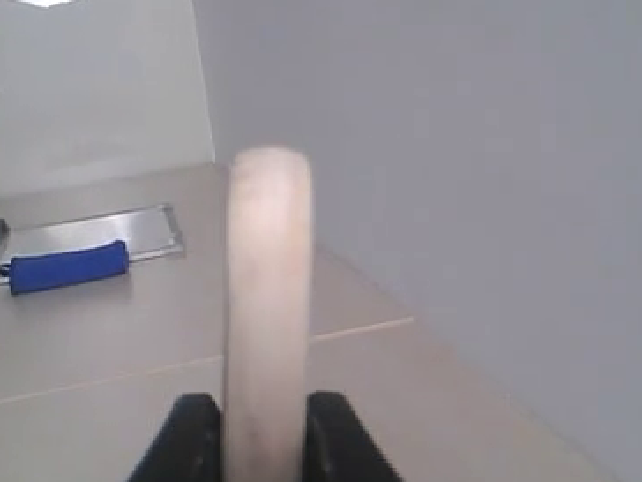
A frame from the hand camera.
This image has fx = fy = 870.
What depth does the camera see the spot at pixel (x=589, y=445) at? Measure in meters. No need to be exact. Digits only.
0.53

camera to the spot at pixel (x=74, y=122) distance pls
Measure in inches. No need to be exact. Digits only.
79

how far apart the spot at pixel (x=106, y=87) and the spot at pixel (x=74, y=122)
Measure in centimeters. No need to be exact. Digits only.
11

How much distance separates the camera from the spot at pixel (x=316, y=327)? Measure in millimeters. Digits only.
809

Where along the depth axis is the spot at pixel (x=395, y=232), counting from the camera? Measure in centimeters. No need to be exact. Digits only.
81

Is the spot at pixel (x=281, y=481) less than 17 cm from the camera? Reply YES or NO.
YES

